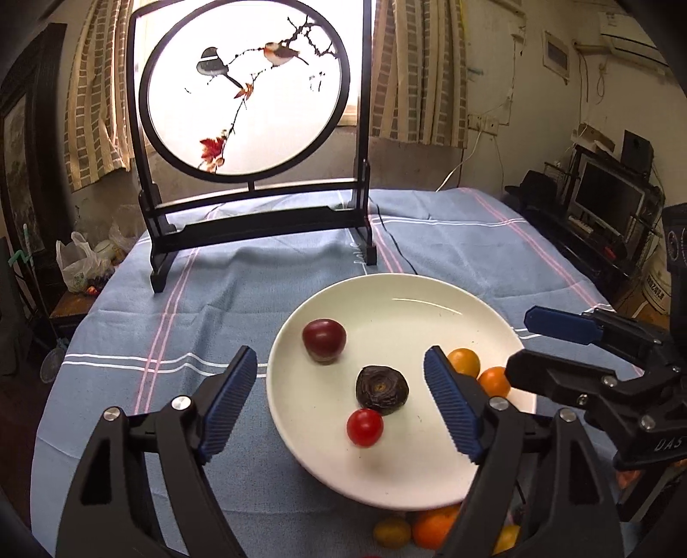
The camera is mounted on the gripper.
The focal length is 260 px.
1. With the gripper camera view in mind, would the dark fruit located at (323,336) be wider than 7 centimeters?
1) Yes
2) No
2) No
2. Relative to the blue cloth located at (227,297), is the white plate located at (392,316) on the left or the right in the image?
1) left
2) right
2) right
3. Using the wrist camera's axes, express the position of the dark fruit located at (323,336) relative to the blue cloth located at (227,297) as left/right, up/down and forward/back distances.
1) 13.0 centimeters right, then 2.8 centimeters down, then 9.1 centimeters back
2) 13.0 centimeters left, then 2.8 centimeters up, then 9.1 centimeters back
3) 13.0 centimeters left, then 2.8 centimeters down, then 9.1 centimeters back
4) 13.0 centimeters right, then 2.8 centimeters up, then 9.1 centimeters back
1) 13.0 centimeters right, then 2.8 centimeters down, then 9.1 centimeters back
